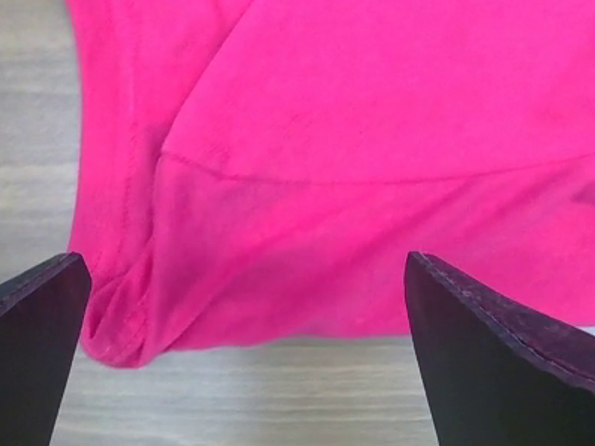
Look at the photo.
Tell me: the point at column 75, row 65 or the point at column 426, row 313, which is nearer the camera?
the point at column 426, row 313
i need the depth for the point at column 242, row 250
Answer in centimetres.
23.7cm
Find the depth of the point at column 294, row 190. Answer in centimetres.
23.4cm
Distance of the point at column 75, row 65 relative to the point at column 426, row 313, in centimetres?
18.6cm
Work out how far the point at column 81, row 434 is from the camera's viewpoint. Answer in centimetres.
25.2cm
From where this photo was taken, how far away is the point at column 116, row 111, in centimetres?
23.8cm
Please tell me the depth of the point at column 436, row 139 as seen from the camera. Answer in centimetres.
23.2cm
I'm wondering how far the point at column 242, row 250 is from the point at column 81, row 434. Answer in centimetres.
10.9cm
